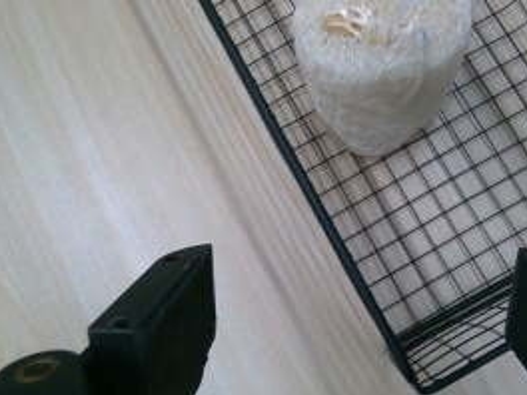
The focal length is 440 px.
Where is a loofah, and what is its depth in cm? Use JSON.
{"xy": [380, 46], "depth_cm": 13.6}
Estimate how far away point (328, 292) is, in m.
0.21
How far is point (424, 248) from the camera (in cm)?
21.2
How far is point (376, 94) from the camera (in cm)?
14.5
